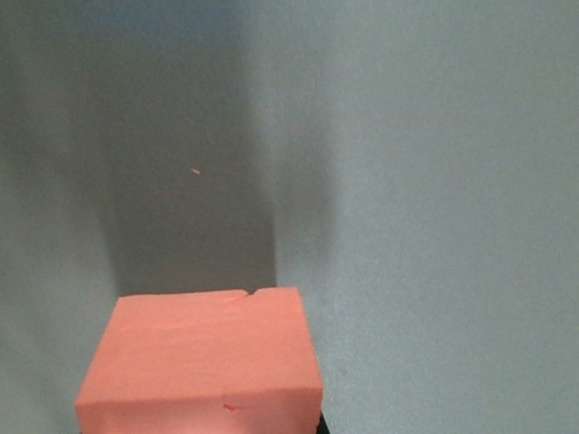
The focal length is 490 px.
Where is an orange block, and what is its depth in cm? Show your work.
Pixel: (203, 392)
Edges: (78, 415), (319, 415)
Span in pixels = 319 - 78 = 241 px
Actual span ≈ 6.0 cm
Depth = focal length · actual span / span in pixels = 490 · 6.0 / 241 = 12.2 cm
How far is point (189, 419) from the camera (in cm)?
12.1
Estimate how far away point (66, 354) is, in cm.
22.1
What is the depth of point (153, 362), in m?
0.132
